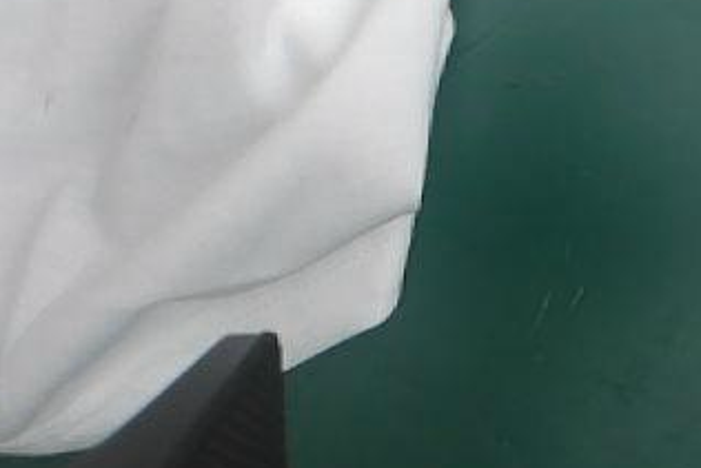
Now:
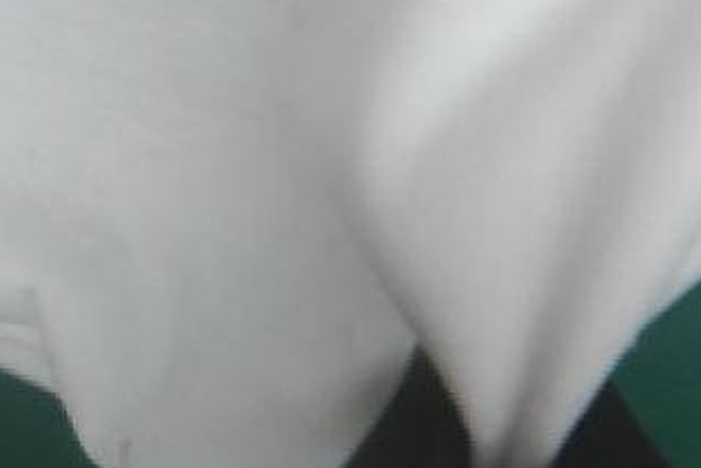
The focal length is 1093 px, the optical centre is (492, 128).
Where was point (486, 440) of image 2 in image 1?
moved
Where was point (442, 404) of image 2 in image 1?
on the gripper
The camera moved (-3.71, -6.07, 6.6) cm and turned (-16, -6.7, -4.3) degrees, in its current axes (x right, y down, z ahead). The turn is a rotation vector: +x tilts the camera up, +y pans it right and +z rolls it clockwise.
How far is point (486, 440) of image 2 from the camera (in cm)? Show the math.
Match in image 1: it moved, so can't triangulate
Depth by eye ≈ 10.2 cm
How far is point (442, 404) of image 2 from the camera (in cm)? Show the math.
Match in image 1: it moves with the camera, so can't triangulate
Depth by eye ≈ 10.1 cm
